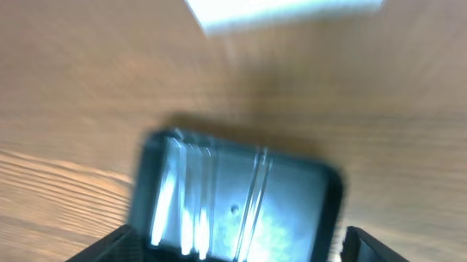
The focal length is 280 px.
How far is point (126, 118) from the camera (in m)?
0.247
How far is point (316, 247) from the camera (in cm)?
23.1
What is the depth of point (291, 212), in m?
0.233
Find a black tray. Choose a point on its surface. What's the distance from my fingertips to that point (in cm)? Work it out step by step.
Where the fingertips would meet: at (243, 240), depth: about 9.8 cm
Black tray: at (233, 217), depth: about 24.0 cm
Forward = object depth - fingertip depth = 24.0 - 9.8 = 14.2 cm
Right of the fingertips: about -0.7 cm
Down from the fingertips: about 2.2 cm
Distance = sqrt(forward^2 + right^2 + down^2) = sqrt(14.2^2 + (-0.7)^2 + 2.2^2) = 14.4 cm
